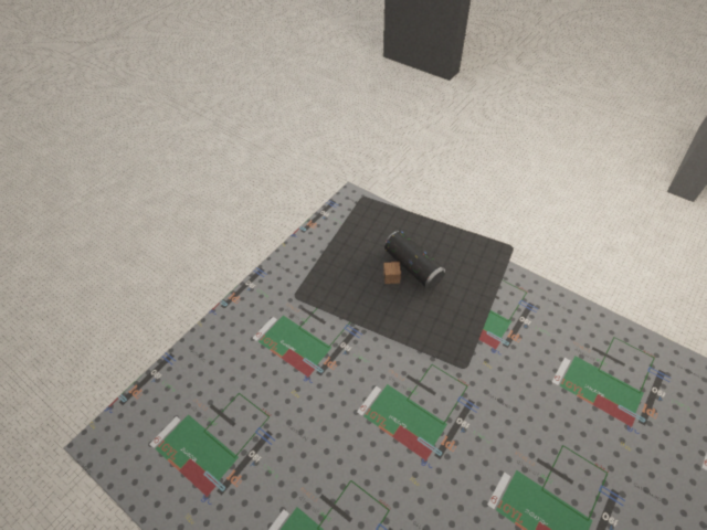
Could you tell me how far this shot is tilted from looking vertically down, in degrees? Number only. 38
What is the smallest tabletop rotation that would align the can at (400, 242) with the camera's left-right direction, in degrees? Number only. 52
